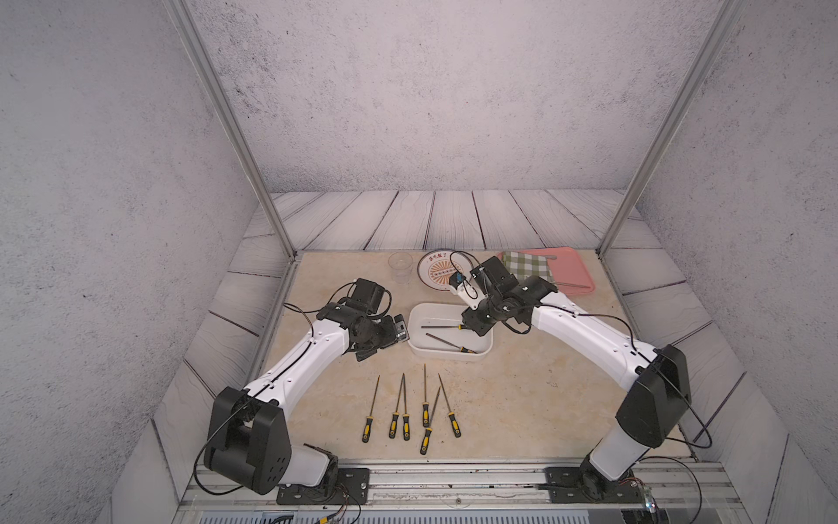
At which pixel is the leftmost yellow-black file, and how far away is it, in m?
(367, 432), 0.822 m
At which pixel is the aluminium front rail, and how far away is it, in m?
(479, 487), 0.759 m
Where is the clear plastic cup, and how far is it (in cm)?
(400, 264), 114.9 cm
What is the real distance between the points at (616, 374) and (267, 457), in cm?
48.7
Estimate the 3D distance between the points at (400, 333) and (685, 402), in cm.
53.1
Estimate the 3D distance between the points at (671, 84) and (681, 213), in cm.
33.0
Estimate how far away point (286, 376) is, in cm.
47.3
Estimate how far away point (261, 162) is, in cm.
99.8
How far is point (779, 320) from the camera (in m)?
0.64
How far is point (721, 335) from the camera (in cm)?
77.2
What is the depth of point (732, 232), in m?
0.73
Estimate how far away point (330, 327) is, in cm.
57.2
